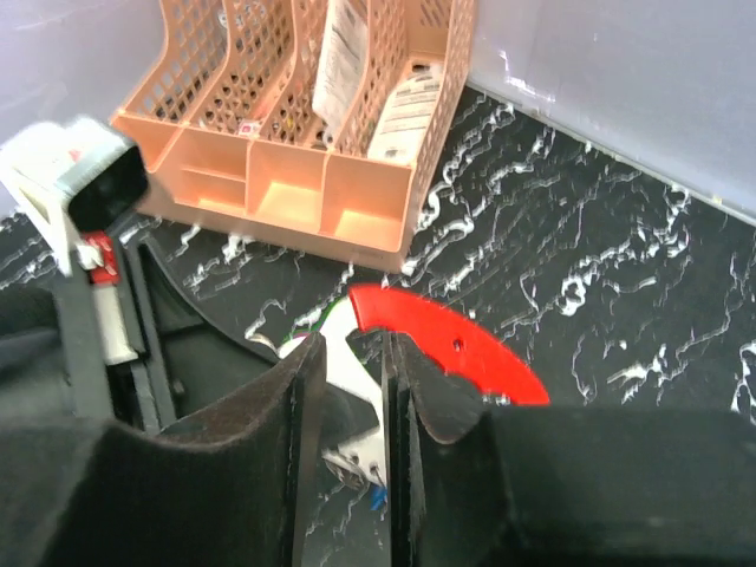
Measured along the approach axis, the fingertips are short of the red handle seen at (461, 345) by 4.0 cm.
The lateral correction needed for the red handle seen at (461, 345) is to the right.
